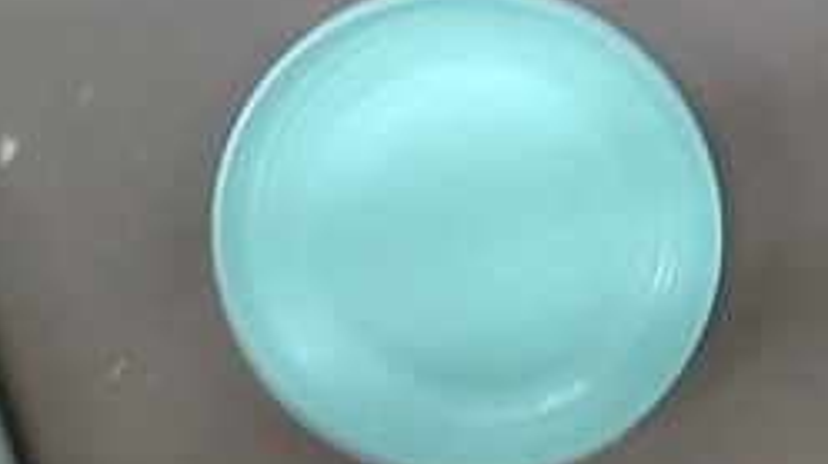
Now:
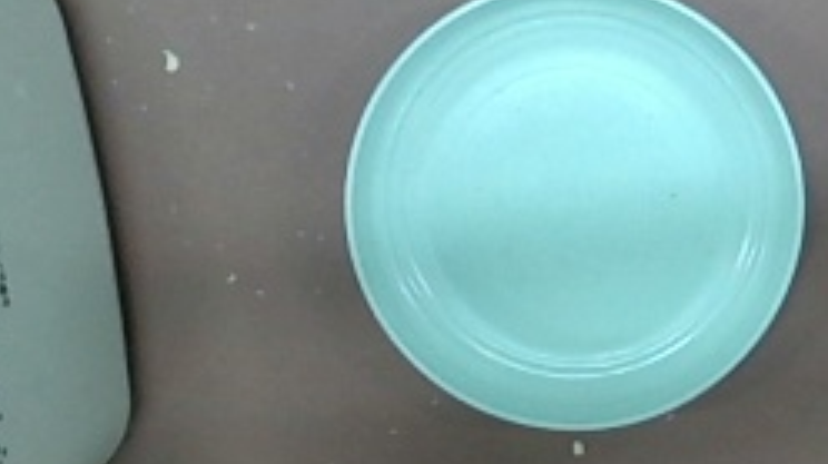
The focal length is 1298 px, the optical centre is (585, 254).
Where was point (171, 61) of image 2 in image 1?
[8, 146]
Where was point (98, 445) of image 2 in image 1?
out of view
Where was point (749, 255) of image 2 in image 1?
[670, 256]
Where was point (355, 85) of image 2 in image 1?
[210, 139]
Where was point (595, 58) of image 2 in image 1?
[465, 69]
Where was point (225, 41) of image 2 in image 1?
[60, 115]
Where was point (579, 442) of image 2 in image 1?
out of view
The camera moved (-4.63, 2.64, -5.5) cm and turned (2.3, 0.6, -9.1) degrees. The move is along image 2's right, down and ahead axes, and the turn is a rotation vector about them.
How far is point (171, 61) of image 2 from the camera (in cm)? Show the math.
In image 1: (8, 146)
Lens distortion: small
Without the rotation = (8, 146) rotated by (-2.3, -0.6, 9.1) degrees = (14, 107)
Shift in x = 14 - 171 = -157 px
Pixels from centre = 14 - 585 = -571 px
Depth = (focal length * move right - pixels from centre * move ahead) / shift = (1298 * (-4.63) - (-571) * (-5.5)) / (-157) = (-6009.74 - 3140.5) / (-157) = -9150.24 / (-157) = 58.3 cm
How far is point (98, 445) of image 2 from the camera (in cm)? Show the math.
In image 1: out of view, so can't triangulate
Depth by eye: about 56.4 cm
